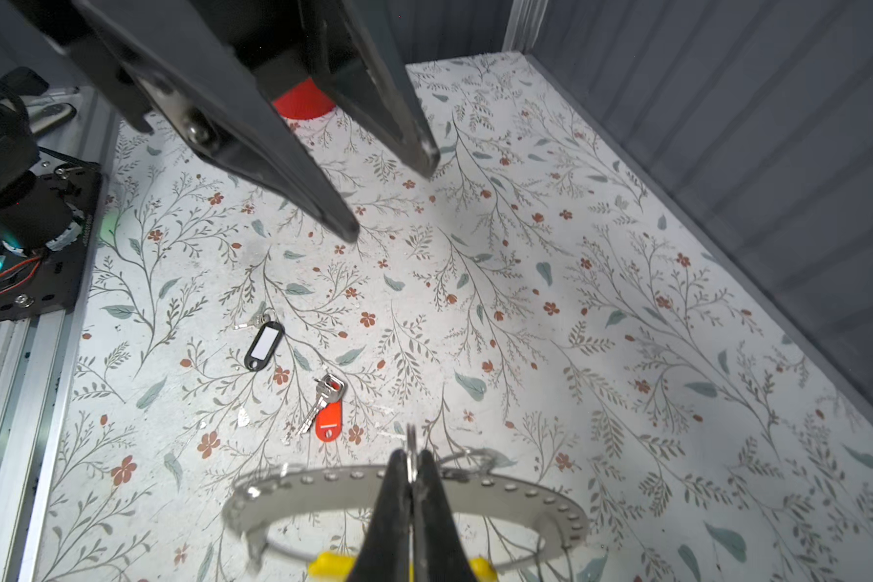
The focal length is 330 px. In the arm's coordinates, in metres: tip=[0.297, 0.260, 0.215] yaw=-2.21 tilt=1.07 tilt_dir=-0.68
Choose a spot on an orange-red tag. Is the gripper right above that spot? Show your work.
Orange-red tag: at (328, 420)
Going straight down, the gripper lands at: (389, 503)
Error right in the picture ≈ -0.056 m
Error up in the picture ≈ 0.058 m
Picture right, in the arm's axes = (cos(yaw), sin(yaw)) = (cos(-2.21), sin(-2.21)) = (-0.597, -0.803)
Picture up, in the arm's axes = (-sin(yaw), cos(yaw)) = (0.803, -0.597)
Move = error right × picture right + error up × picture up = -0.056 × (-0.597, -0.803) + 0.058 × (0.803, -0.597) = (0.080, 0.010) m
Target = tip + move = (0.297, 0.260) + (0.080, 0.010) = (0.377, 0.270) m
Distance to move = √(0.080² + 0.010²) = 0.081 m
Lined up (within 0.02 m)? 0.081 ≥ 0.02, so no
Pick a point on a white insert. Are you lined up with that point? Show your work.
White insert: at (265, 345)
Going straight down, the gripper lands at: (389, 503)
Error right in the picture ≈ -0.126 m
Error up in the picture ≈ 0.122 m
Picture right, in the arm's axes = (cos(yaw), sin(yaw)) = (cos(-2.21), sin(-2.21)) = (-0.597, -0.803)
Picture up, in the arm's axes = (-sin(yaw), cos(yaw)) = (0.803, -0.597)
Move = error right × picture right + error up × picture up = -0.126 × (-0.597, -0.803) + 0.122 × (0.803, -0.597) = (0.173, 0.028) m
Target = tip + move = (0.297, 0.260) + (0.173, 0.028) = (0.470, 0.288) m
Distance to move = √(0.173² + 0.028²) = 0.175 m
Lined up (within 0.02 m)? 0.175 ≥ 0.02, so no
